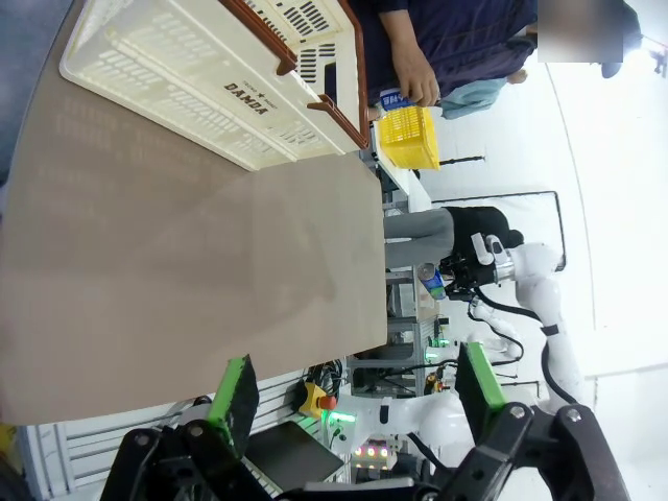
Which is farther away in this picture, the surface at 622,269 or the basket at 210,72?
=> the surface at 622,269
how far the surface at 622,269 from the basket at 210,72
=> ~502 cm
Am I right that the surface at 607,285 is closer to the camera than the surface at 439,340, or not?
=> no
please estimate depth for the surface at 117,191
=> ~37 cm
What depth does the camera see the surface at 626,277 at?
=> ~370 cm
Next: the surface at 400,321 or the surface at 352,278, which is closer to the camera?
=> the surface at 352,278
